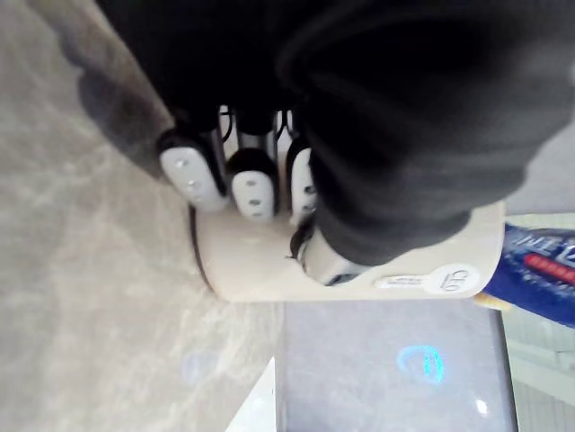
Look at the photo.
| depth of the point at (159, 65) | 6.7 centimetres |
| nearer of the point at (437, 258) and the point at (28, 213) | the point at (28, 213) |
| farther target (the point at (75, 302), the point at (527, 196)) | the point at (527, 196) |
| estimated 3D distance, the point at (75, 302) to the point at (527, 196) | 56.5 centimetres |
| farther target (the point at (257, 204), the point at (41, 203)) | the point at (257, 204) |
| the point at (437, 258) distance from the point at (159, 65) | 13.8 centimetres |
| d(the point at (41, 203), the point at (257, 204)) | 6.8 centimetres |
